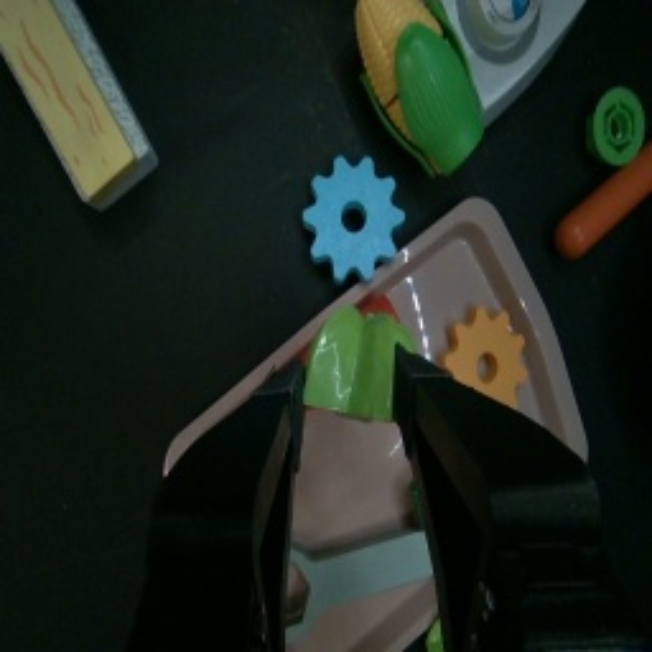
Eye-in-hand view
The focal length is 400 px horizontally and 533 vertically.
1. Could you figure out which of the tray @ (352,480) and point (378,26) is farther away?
tray @ (352,480)
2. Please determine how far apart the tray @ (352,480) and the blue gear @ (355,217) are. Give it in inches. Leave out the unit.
4.0
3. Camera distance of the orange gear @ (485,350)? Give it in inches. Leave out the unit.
8.1
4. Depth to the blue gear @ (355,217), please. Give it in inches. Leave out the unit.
8.0
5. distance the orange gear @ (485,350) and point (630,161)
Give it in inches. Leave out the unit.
4.4
